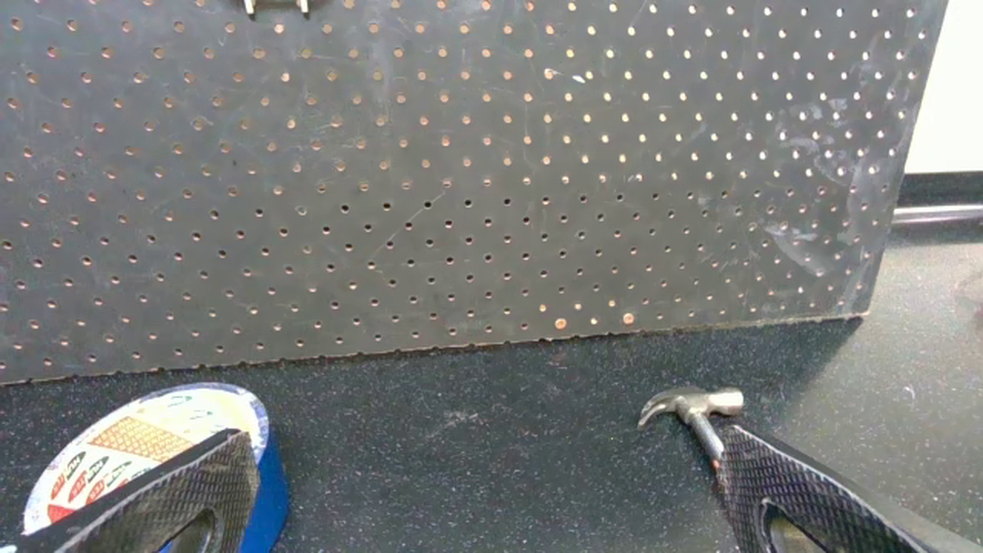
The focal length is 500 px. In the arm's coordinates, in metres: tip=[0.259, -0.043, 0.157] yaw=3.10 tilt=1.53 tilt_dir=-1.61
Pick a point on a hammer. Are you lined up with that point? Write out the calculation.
Hammer: at (699, 413)
Spot straight below the gripper: below the picture
Error right in the picture ≈ 0.123 m
Error up in the picture ≈ 0.144 m
Picture right, in the arm's axes = (cos(yaw), sin(yaw)) = (cos(3.10), sin(3.10)) = (-0.999, 0.042)
Picture up, in the arm's axes = (-sin(yaw), cos(yaw)) = (-0.042, -0.999)
Move = error right · picture right + error up · picture up = 0.123 · (-0.999, 0.042) + 0.144 · (-0.042, -0.999) = (-0.129, -0.139) m
Goal = tip + move = (0.259, -0.043) + (-0.129, -0.139) = (0.130, -0.182) m
Length of the move = √((-0.129)² + (-0.139)²) = 0.190 m
Lined up (within 0.02 m)? 0.190 ≥ 0.02, so no
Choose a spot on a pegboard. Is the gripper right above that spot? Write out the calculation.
Pegboard: at (463, 183)
Spot straight below the gripper: below the picture
Error right in the picture ≈ -0.020 m
Error up in the picture ≈ 0.233 m
Picture right, in the arm's axes = (cos(yaw), sin(yaw)) = (cos(3.10), sin(3.10)) = (-0.999, 0.042)
Picture up, in the arm's axes = (-sin(yaw), cos(yaw)) = (-0.042, -0.999)
Move = error right · picture right + error up · picture up = -0.020 · (-0.999, 0.042) + 0.233 · (-0.042, -0.999) = (0.010, -0.234) m
Goal = tip + move = (0.259, -0.043) + (0.010, -0.234) = (0.269, -0.277) m
Length of the move = √(0.010² + (-0.234)²) = 0.234 m
Lined up (within 0.02 m)? 0.234 ≥ 0.02, so no
